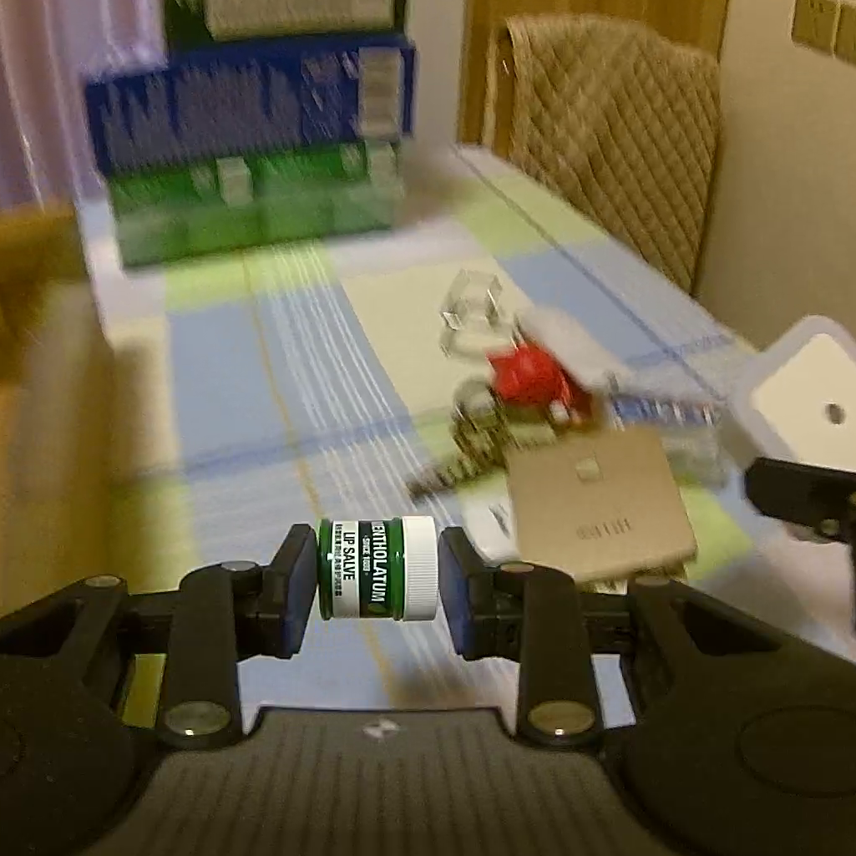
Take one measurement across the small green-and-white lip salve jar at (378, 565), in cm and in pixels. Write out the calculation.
Real size ≈ 2.3 cm
Opposite edges: (378, 519), (378, 618)
Apparent size = 618 - 519 = 99 px
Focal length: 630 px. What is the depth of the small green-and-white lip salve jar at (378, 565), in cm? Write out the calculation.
Distance from the camera = focal length × real size / apparent size = 630 × 2.3 / 99 = 14.6 cm
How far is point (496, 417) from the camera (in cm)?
37.7
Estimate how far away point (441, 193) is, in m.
0.682
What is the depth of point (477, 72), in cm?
73.7
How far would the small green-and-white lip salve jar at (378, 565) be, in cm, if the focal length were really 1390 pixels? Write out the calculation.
Distance from the camera = focal length × real size / apparent size = 1390 × 2.3 / 99 = 32.3 cm
